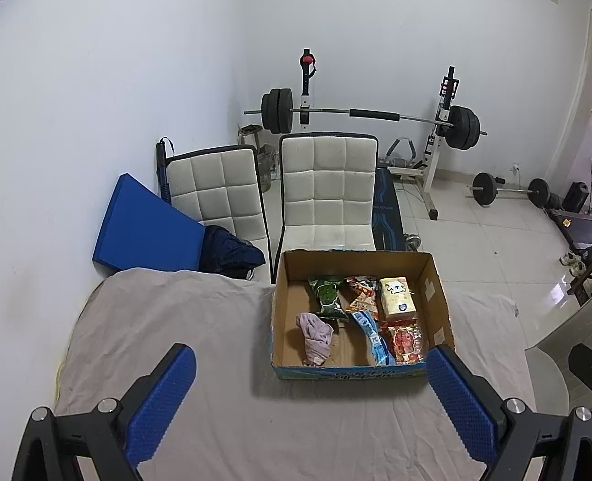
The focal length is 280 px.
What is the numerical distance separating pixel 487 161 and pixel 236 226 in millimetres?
2313

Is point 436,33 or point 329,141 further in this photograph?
point 436,33

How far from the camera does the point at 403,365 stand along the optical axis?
42.2cm

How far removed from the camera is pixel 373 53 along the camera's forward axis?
1.635 meters

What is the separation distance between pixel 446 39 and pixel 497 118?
82.5 centimetres

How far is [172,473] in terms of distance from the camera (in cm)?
35.5

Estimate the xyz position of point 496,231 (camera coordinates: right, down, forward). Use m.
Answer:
(1.600, -0.102, 1.834)

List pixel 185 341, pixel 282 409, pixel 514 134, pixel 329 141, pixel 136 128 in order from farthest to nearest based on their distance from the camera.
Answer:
pixel 514 134
pixel 329 141
pixel 136 128
pixel 185 341
pixel 282 409

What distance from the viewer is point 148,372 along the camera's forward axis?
503 mm

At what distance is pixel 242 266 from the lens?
3.505 feet

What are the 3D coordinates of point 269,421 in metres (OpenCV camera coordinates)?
(-0.054, 0.339, 0.447)

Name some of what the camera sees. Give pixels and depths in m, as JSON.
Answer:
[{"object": "red packet", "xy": [405, 339], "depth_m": 0.536}, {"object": "yellow tissue pack", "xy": [396, 299], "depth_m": 0.572}, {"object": "orange snack bag", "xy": [362, 299], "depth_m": 0.618}, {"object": "blue packet", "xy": [372, 338], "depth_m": 0.535}, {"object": "open cardboard box", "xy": [436, 300], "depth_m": 0.527}, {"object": "crumpled pink cloth", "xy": [316, 338], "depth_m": 0.546}]

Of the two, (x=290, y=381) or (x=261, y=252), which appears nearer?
(x=290, y=381)

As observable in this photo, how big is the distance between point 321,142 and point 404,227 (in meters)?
1.073

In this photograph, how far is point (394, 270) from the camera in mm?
622

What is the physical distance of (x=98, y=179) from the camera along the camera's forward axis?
2.177 ft

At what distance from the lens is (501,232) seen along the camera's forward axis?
5.981 ft

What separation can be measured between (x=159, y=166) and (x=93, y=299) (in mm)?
580
